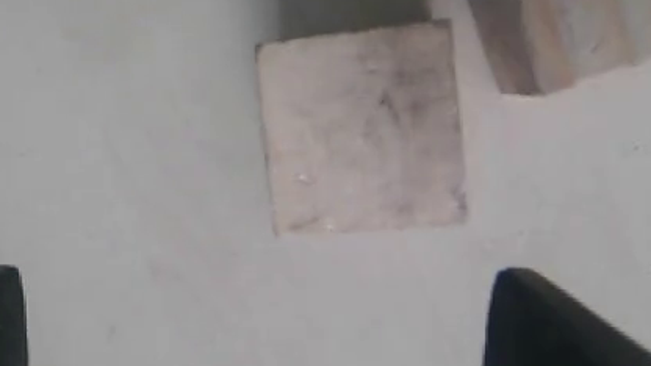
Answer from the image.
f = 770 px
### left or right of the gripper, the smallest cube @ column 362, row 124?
Right.

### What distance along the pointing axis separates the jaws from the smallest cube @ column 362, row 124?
0.039 metres.

